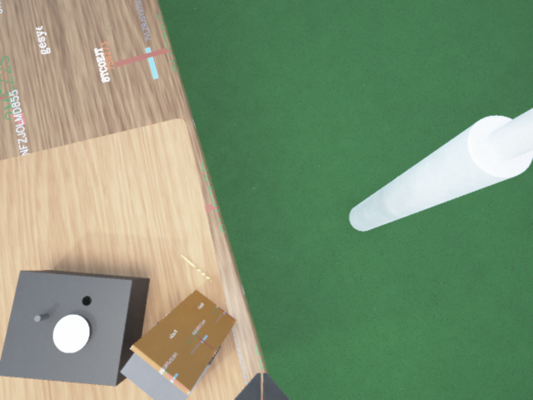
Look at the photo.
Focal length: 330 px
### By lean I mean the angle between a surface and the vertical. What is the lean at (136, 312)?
0°

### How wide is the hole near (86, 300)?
0.4 in

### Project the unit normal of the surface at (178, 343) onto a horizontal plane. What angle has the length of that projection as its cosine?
22°

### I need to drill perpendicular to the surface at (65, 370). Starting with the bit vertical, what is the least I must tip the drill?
0°

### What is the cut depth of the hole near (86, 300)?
0.7 in

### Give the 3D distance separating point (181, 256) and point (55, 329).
6.2 in

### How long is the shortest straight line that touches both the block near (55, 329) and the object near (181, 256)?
1.9 in

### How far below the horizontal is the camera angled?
79°

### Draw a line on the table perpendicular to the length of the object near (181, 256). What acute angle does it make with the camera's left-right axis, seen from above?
50°

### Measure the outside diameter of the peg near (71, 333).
1.6 in

